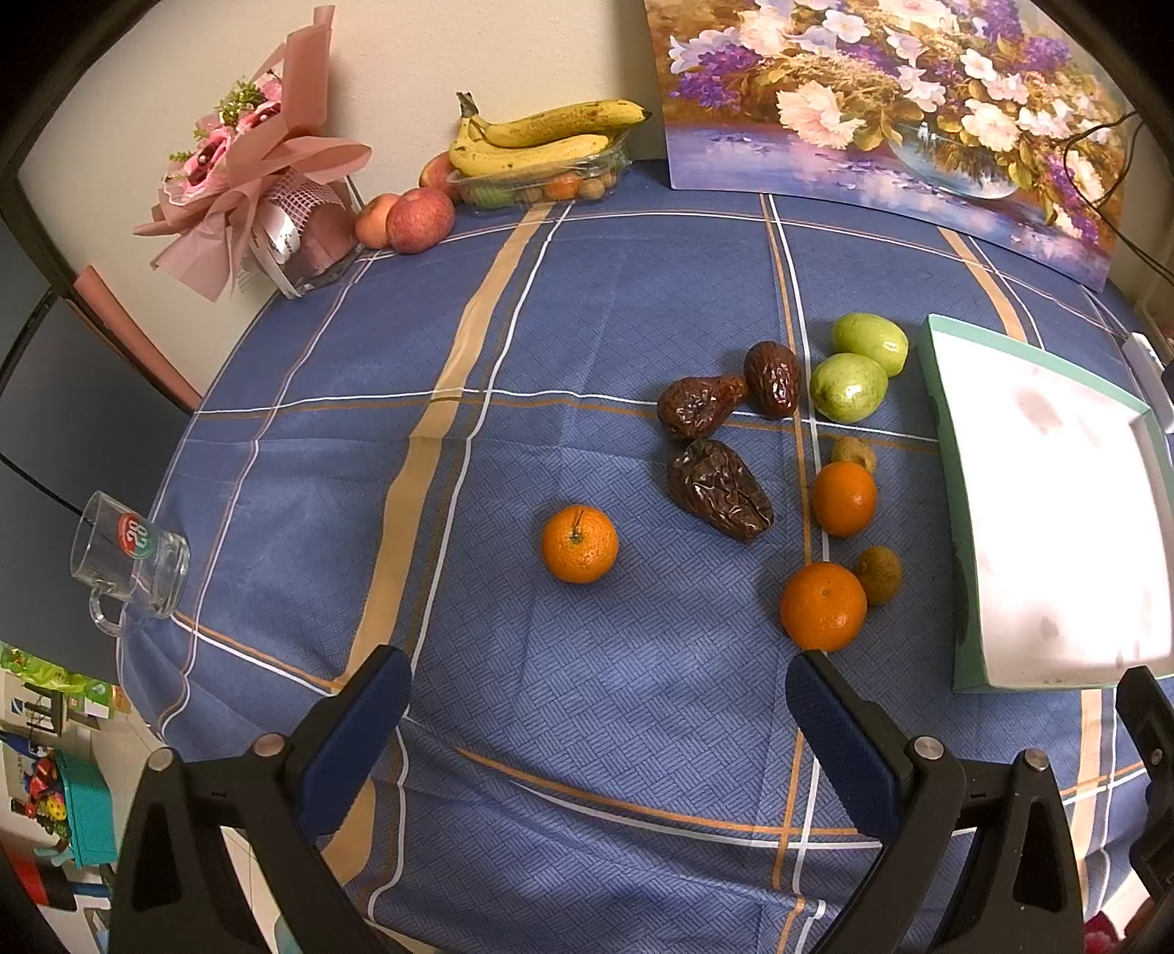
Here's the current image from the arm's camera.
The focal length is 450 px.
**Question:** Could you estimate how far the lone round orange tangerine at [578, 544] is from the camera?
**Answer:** Looks like 19.6 cm.

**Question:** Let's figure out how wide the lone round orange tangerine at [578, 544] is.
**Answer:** Best guess: 3.5 cm.

